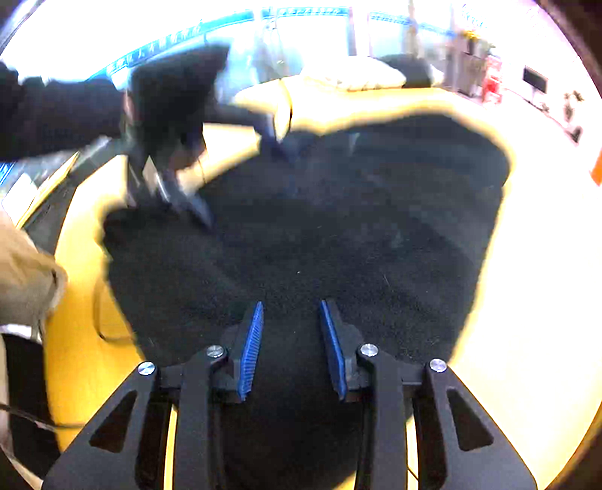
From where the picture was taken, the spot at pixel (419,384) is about 6 cm away.
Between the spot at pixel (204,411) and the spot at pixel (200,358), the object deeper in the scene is the spot at pixel (200,358).
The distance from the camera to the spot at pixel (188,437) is 4 cm.
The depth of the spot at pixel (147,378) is 6 cm.
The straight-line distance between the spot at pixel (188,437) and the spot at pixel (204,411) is 1 cm.
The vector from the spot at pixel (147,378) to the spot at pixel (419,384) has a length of 10 cm.
